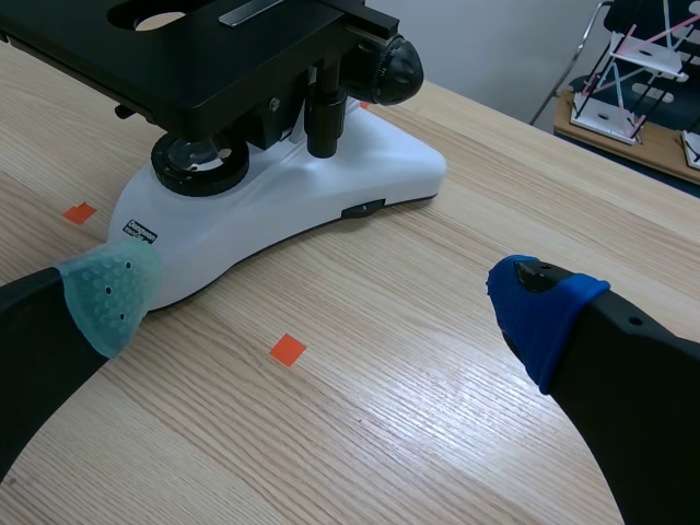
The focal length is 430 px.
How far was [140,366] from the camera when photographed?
286 millimetres

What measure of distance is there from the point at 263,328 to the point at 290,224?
8.3cm

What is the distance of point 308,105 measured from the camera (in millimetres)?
290

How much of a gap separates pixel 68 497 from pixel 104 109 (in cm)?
35.8

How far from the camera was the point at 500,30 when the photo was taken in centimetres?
124.5

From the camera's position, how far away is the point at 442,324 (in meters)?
0.336

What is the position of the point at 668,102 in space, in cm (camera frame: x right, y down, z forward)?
(80.8, -40.9, 109.3)

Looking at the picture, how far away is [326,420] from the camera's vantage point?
0.281 m

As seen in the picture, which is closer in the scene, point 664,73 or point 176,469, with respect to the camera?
point 176,469

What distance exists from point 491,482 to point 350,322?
14.3 centimetres

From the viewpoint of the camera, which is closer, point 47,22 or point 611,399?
point 611,399

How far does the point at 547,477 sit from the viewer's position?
0.912 feet

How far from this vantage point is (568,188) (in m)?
0.450

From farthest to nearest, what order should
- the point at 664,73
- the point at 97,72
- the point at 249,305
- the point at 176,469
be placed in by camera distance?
1. the point at 664,73
2. the point at 249,305
3. the point at 176,469
4. the point at 97,72

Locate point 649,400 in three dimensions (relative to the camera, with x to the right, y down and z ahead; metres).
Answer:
(0.049, 0.024, 0.071)

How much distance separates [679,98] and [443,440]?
48.69 inches

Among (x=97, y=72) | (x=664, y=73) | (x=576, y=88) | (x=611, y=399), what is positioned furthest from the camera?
(x=576, y=88)

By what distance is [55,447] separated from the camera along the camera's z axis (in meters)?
0.252

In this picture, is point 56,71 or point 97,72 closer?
point 97,72

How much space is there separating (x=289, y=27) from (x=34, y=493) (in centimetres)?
28.9

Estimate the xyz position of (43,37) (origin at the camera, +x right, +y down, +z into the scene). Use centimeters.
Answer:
(-13.5, -9.6, 18.2)

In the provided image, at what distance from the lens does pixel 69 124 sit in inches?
16.23

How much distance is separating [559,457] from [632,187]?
1.065 ft
